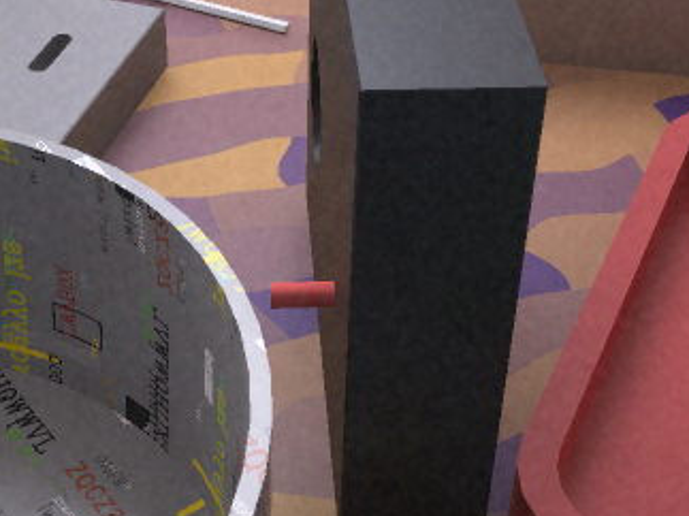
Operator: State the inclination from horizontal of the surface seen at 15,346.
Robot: 85 degrees
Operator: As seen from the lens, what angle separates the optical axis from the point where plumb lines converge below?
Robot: 50 degrees
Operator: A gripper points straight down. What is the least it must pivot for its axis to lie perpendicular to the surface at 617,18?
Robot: 90 degrees
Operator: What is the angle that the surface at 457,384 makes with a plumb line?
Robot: 0 degrees
